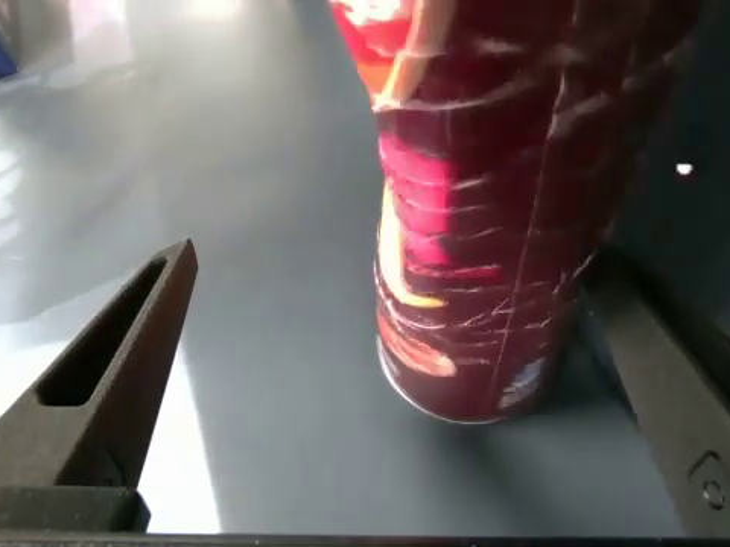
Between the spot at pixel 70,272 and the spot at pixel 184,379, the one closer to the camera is the spot at pixel 184,379.
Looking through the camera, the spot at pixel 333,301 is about 0.238 m away.
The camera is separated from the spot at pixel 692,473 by 0.083 m.
